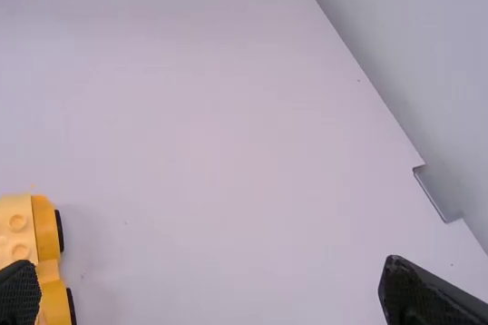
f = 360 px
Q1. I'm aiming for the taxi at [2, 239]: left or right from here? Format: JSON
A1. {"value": "left"}

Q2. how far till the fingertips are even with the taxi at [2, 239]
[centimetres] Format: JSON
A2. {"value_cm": 7.2}

